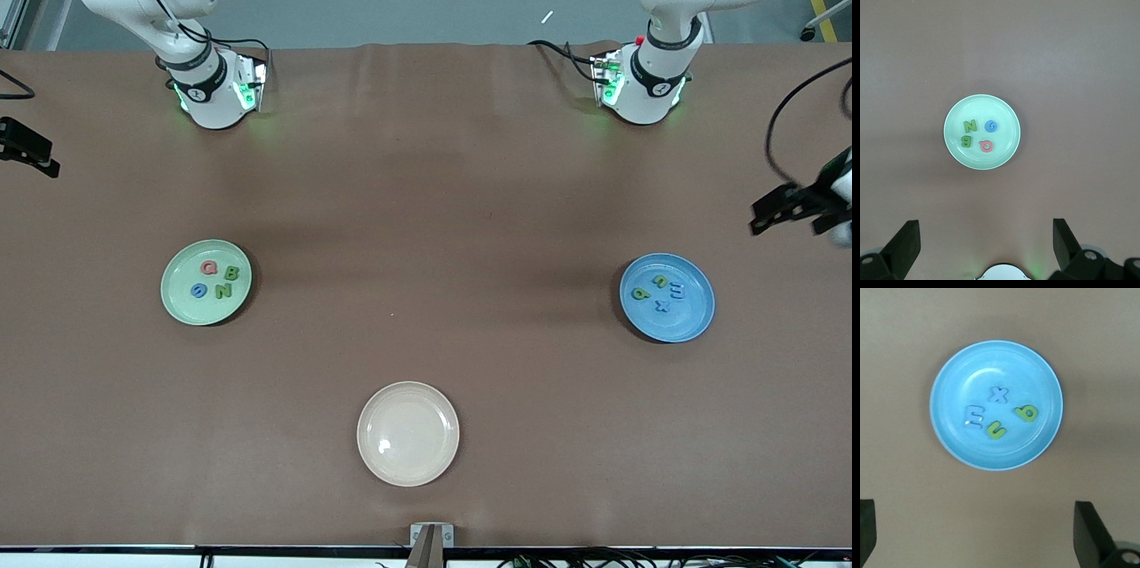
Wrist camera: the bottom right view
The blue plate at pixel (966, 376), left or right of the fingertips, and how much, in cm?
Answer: left by 3.6cm
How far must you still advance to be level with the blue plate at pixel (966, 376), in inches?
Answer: 14.5in
